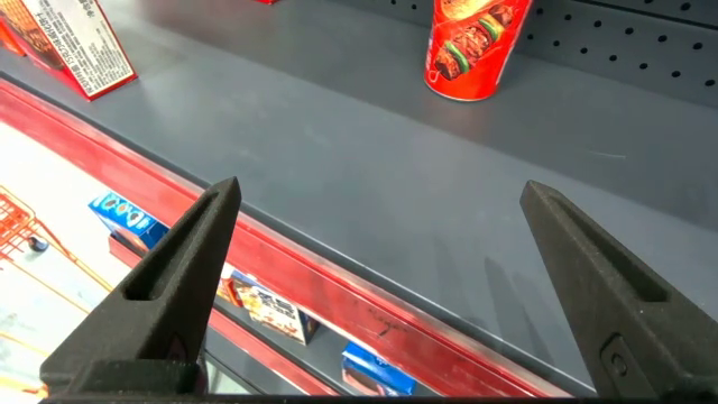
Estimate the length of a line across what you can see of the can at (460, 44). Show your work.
Physical size ~ 6.9 cm
Edges: (428, 40), (509, 52)
Size in the image = sqrt((509 - 428)**2 + (52 - 40)**2) = 82 px
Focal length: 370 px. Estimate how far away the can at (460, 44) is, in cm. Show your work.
Distance from the camera = focal length * physical size / size in the image = 370 * 6.9 / 82 = 31.1 cm
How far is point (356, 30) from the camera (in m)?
0.41
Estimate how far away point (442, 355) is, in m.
0.21
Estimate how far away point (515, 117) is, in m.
0.32
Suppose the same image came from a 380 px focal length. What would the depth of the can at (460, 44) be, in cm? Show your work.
Distance from the camera = focal length * physical size / size in the image = 380 * 6.9 / 82 = 32.0 cm
